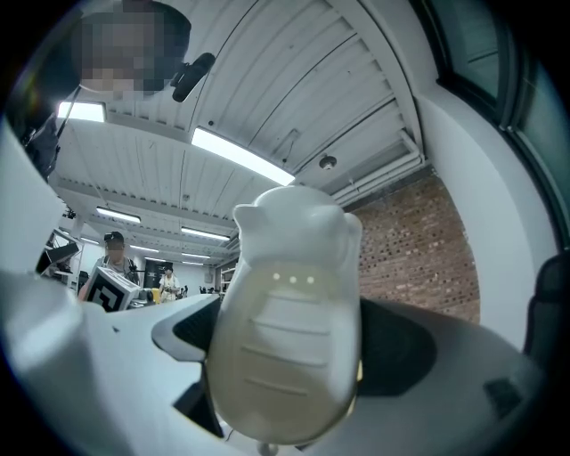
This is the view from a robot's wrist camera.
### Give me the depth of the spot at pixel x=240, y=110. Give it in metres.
About 1.034 m from the camera.

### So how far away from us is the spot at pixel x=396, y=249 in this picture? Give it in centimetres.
That's 148.6 cm.

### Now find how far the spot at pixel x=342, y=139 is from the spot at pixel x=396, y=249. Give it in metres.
Around 1.586 m, point to point.

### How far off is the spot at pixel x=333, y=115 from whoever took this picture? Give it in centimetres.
The spot at pixel x=333, y=115 sits about 113.2 cm away.

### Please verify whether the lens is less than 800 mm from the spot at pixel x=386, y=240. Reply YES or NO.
NO

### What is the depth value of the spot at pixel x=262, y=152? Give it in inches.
Around 60.7 in.

